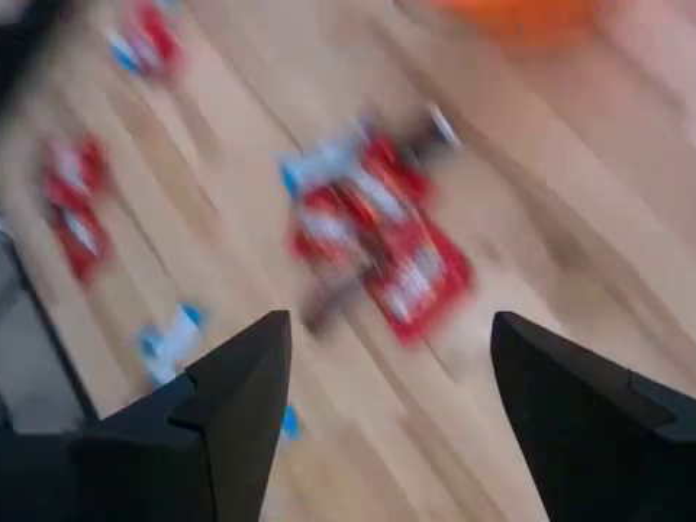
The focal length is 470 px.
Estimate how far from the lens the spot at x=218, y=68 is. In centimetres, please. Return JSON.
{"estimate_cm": 45.2}
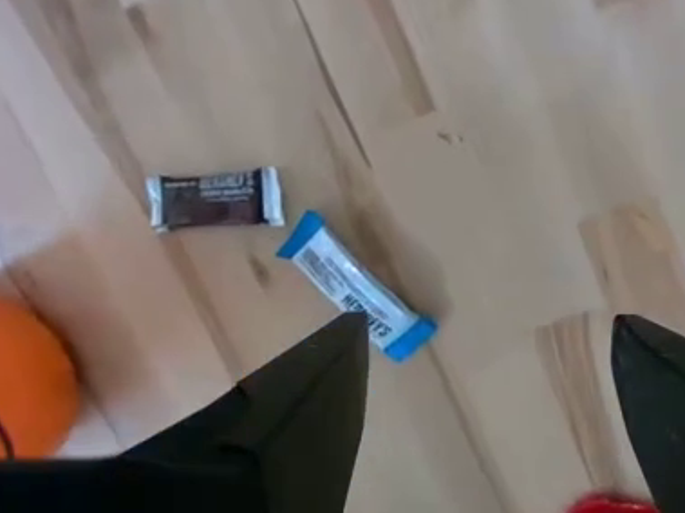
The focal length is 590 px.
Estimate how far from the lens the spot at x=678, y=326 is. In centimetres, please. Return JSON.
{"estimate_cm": 28.6}
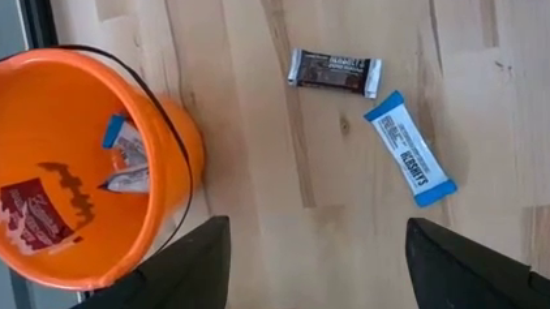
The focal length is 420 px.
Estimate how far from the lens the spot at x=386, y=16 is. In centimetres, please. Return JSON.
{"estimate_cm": 34.4}
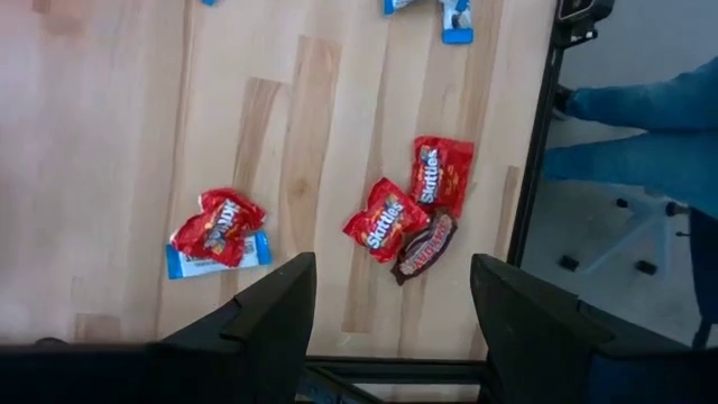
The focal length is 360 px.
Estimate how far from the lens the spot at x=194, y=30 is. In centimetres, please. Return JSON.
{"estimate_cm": 32.9}
